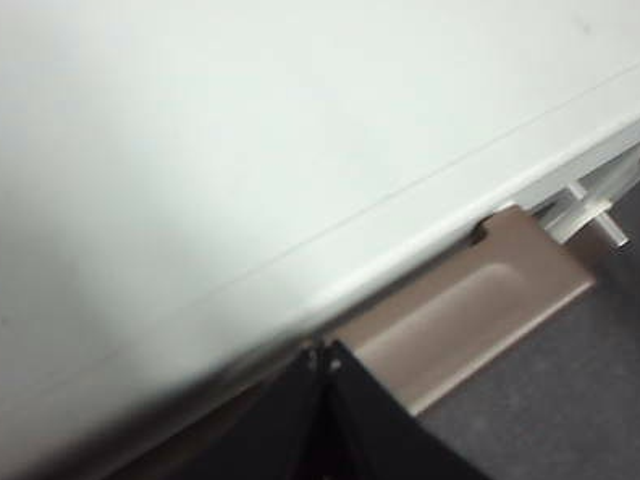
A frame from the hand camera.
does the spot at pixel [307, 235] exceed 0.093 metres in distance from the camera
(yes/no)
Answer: Yes
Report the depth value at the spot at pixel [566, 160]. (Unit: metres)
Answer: 0.179 metres
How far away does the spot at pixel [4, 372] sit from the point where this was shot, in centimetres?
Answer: 12.8 centimetres
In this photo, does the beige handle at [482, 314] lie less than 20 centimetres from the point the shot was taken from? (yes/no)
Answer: Yes
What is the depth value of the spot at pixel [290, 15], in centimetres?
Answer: 18.0 centimetres
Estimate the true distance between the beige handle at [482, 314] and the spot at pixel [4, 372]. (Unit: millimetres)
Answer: 97 millimetres
